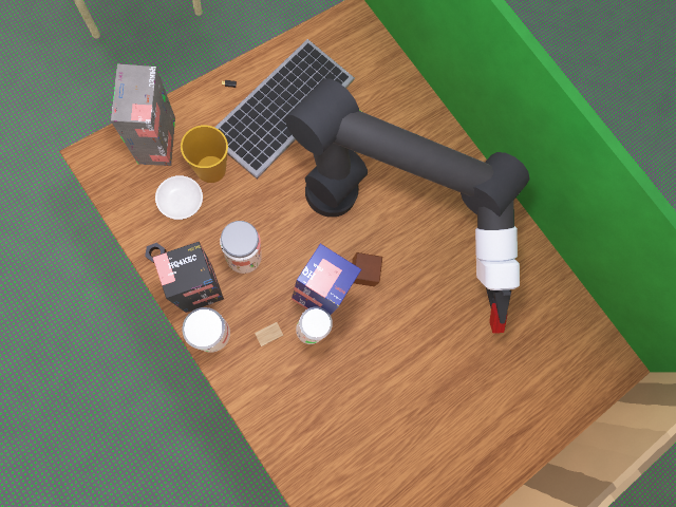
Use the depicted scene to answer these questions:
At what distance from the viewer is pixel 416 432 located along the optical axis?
93.4cm

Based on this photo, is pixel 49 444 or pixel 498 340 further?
pixel 49 444

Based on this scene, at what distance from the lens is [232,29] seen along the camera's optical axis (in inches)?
76.99

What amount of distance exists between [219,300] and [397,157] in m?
0.412

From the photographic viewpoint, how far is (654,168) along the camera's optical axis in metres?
2.050

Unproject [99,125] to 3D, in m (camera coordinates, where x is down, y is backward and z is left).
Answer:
(-0.451, -1.805, 0.837)

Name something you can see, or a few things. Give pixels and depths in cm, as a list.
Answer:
- bowl [179,198]: 97.4 cm
- box [143,114]: 82.2 cm
- block [268,334]: 92.6 cm
- cup [206,152]: 98.5 cm

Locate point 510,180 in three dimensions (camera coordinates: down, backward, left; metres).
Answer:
(-0.119, -0.833, -0.280)

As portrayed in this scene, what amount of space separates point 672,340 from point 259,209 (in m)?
0.788

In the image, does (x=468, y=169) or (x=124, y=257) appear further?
(x=124, y=257)

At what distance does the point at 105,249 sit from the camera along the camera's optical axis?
171.0 centimetres

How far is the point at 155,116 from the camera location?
33.56 inches

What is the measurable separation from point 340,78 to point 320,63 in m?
0.053

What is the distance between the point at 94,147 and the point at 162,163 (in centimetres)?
13.4

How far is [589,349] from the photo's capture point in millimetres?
1012

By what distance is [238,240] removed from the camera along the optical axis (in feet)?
2.731

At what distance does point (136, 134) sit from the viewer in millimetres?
860

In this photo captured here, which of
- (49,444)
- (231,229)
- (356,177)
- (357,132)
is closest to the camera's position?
(357,132)
